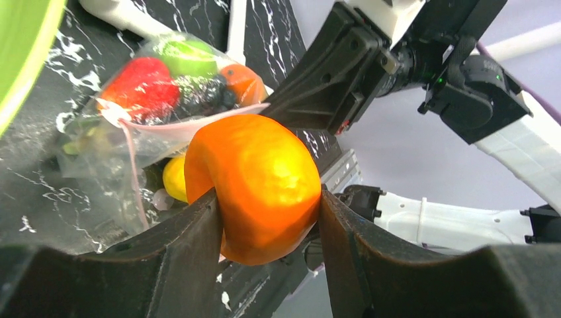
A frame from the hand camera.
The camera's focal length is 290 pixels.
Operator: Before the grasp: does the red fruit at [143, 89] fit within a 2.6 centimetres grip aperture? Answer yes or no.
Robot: No
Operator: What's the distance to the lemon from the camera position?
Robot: 31.1 centimetres
